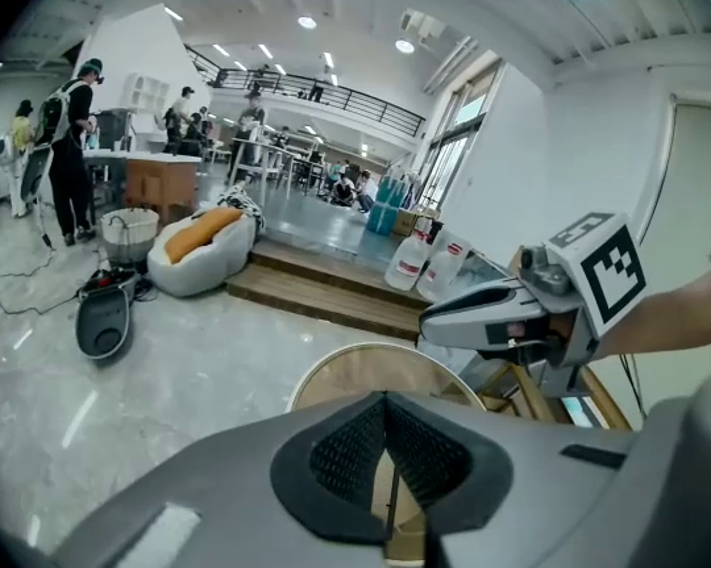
Of the tub near (339,370) and the cushioned pet bed near (199,243), the one nearer the lens is the tub.
The estimated depth of point (561,324) from the camera is 97 mm.
The camera depth at point (370,346) is 640 mm.
Point (339,180) appears at a camera distance of 4695 mm.
A string stretched from point (373,197) to the cushioned pet bed near (199,243) would measure 3855 mm.
